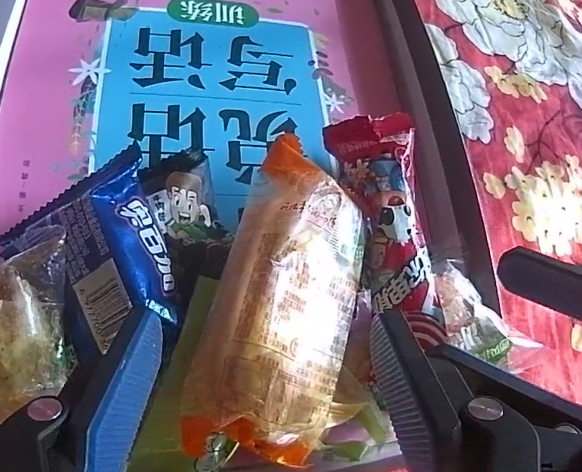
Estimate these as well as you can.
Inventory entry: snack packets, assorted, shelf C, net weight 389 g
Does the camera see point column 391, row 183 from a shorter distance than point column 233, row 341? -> Nope.
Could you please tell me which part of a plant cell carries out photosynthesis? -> The chloroplast
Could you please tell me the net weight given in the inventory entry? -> 389 g
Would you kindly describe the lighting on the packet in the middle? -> Bright, with strong glare
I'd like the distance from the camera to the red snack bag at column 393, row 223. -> 166 millimetres.
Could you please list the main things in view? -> Packaged snacks, a book with Chinese text, floral fabric, gripper fingers
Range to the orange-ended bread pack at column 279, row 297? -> 139 millimetres.
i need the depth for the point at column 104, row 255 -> 138 millimetres.
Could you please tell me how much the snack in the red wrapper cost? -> Sorry, I can't tell its price from the photo.
